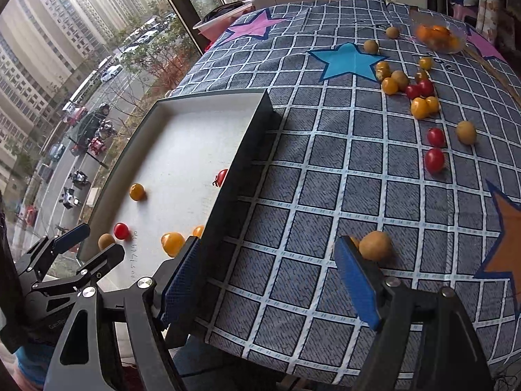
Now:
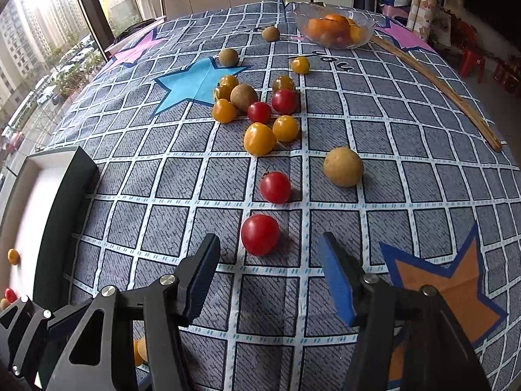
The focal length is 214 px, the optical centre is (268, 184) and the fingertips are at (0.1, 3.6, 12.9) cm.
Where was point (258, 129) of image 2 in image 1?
[419, 102]
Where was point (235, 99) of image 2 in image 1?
[398, 80]
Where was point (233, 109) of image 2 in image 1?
[396, 86]
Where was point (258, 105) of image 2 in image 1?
[413, 87]
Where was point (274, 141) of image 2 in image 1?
[427, 111]
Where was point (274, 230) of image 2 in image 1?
[442, 161]
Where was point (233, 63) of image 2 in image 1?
[375, 52]
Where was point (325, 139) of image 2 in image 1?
[451, 116]
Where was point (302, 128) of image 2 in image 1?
[439, 107]
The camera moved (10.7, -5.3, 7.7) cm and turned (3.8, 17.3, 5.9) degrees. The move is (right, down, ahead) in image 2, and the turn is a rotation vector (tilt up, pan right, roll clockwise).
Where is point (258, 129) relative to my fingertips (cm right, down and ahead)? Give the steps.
Match in image 1: (419, 102)
Lens distortion: too large to triangulate
Depth ≈ 14.9 cm
Right of the camera = (x - centre x) * depth / focal length = (258 - 268) * 14.9 / 214 = -0.7 cm
Down from the camera = (y - centre y) * depth / focal length = (129 - 184) * 14.9 / 214 = -3.8 cm
Offset = (right, down, depth) - fingertips = (-0.7, -3.8, 14.9) - (0.1, 3.6, 12.9) = (-0.8, -7.4, 2.0) cm
Is that point where the fingertips would close? no
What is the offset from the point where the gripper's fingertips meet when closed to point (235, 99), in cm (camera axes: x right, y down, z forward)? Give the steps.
Match in image 1: (398, 80)
Lens distortion: too large to triangulate
Depth ≈ 17.6 cm
Right of the camera ≈ -2.9 cm
Down from the camera ≈ -7.4 cm
Offset = (right, down, depth) - fingertips = (-2.9, -7.4, 17.6) - (0.1, 3.6, 12.9) = (-3.0, -11.0, 4.7) cm
Is that point where the fingertips would close? no
